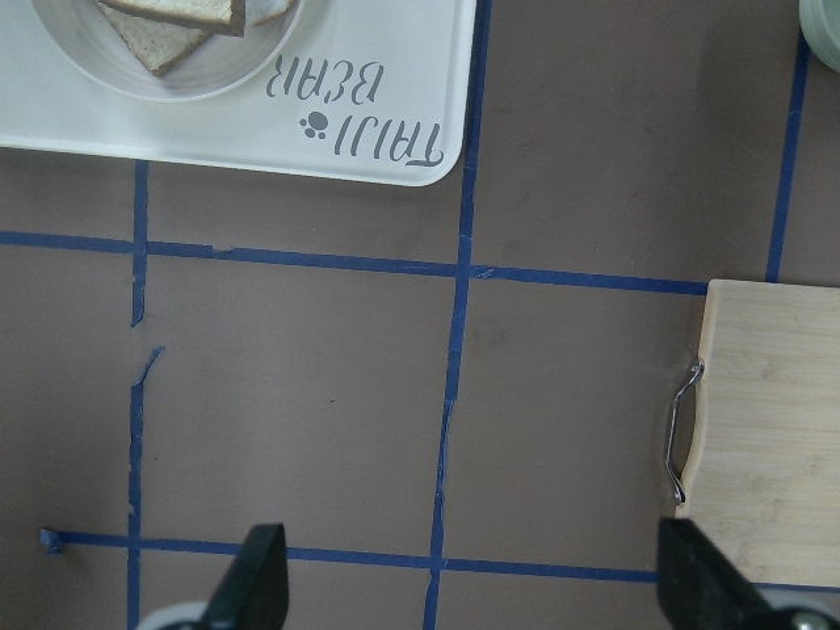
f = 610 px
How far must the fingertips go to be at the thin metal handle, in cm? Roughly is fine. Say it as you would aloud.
thirty-seven centimetres

